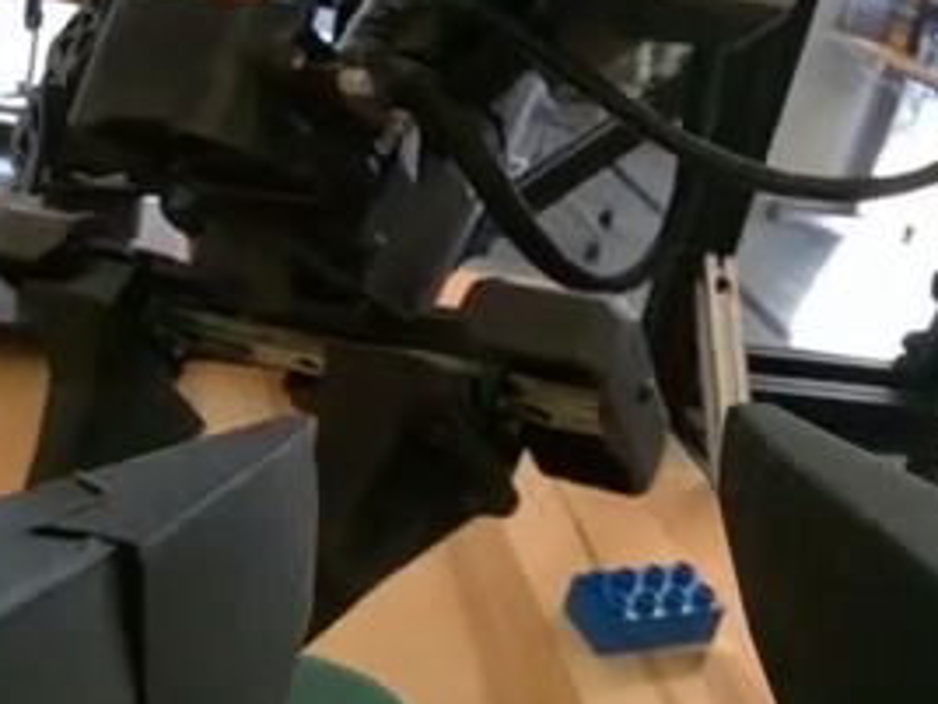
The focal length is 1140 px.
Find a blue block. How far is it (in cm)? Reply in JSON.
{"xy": [638, 607], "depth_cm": 49.3}
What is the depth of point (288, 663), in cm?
9.0
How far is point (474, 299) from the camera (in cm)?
23.0
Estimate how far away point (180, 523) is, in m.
0.07
